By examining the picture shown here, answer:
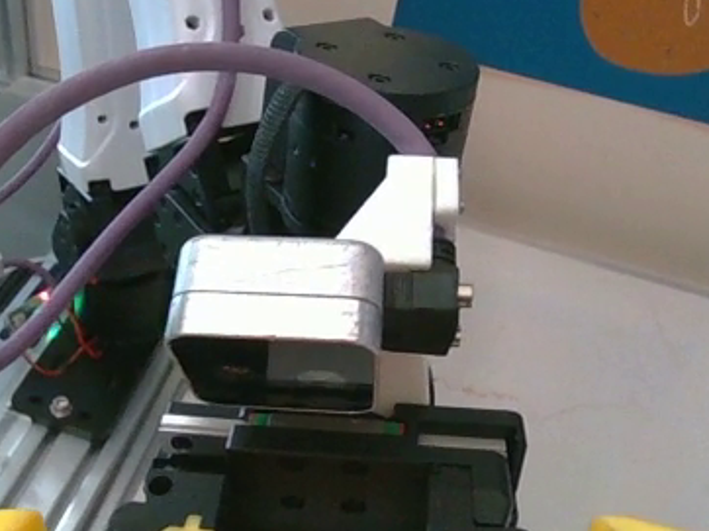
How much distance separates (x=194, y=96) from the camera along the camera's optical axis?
0.968 ft

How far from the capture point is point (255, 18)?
0.306m

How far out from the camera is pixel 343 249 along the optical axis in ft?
0.502

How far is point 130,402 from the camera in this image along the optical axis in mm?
512

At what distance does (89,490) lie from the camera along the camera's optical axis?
0.460 meters

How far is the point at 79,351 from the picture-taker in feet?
1.703

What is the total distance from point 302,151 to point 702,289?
654 millimetres

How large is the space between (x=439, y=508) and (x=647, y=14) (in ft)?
1.935

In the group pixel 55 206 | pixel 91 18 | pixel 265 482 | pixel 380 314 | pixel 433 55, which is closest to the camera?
pixel 380 314

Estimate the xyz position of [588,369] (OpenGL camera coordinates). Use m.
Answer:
(0.185, -0.083, -0.623)

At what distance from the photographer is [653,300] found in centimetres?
70.7

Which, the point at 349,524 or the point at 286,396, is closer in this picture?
the point at 286,396

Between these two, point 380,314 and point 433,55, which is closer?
point 380,314

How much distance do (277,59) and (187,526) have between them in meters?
0.113

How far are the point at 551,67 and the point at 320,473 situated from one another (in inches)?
23.03

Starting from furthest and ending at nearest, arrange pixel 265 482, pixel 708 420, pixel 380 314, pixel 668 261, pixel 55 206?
pixel 668 261, pixel 55 206, pixel 708 420, pixel 265 482, pixel 380 314

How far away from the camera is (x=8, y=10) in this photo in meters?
0.736

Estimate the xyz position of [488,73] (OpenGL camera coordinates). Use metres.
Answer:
(0.122, 0.175, -0.715)

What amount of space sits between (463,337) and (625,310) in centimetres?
16.4

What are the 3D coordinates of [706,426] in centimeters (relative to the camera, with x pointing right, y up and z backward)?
(26.8, -12.3, -60.1)

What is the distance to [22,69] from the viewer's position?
0.780 meters

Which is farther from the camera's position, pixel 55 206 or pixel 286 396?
pixel 55 206

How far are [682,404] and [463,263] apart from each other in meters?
0.210
